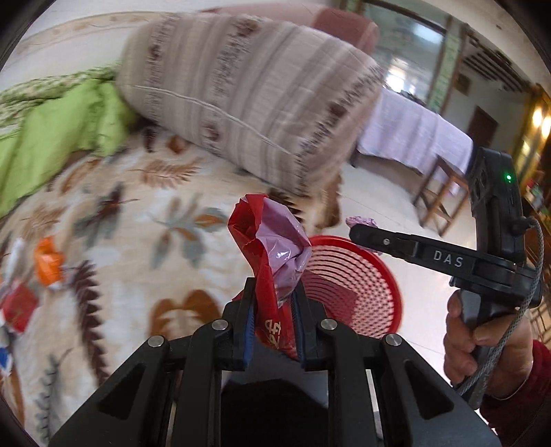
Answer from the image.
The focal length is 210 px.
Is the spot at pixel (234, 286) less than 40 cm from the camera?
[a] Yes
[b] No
[a]
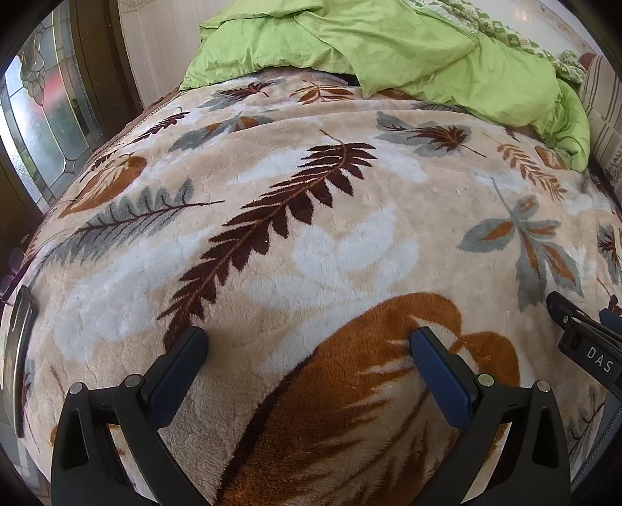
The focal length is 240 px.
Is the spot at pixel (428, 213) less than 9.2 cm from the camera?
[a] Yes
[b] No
[b]
